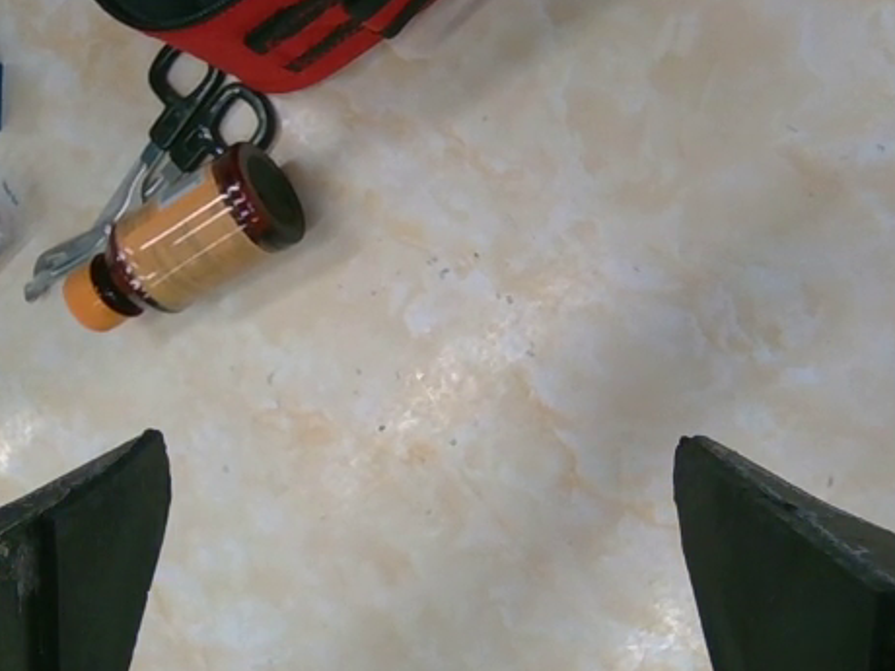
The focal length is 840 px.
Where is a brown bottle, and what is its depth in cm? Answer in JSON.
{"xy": [185, 244], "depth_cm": 31.8}
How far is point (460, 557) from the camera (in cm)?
33.9
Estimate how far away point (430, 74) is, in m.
0.331
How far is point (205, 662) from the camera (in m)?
0.376
